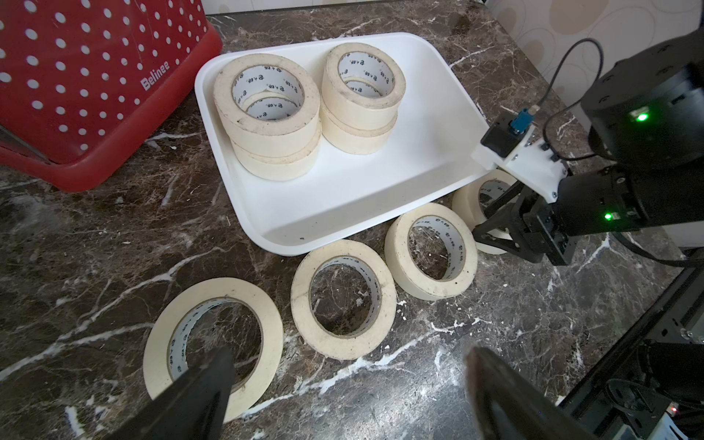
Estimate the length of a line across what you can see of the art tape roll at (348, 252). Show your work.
True size ≈ 11.4 cm
Opposite edges: (294, 321), (393, 280)
Size in pixels = √((393 - 294)² + (321 - 280)²) = 107 px
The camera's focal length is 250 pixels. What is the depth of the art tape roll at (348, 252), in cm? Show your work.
Depth = focal length × true size / size in pixels = 250 × 11.4 / 107 = 26.6 cm
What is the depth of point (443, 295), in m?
0.29
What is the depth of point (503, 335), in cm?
32.8
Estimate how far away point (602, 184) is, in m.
0.22
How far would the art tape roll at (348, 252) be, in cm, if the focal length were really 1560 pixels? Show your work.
Depth = focal length × true size / size in pixels = 1560 × 11.4 / 107 = 166.2 cm
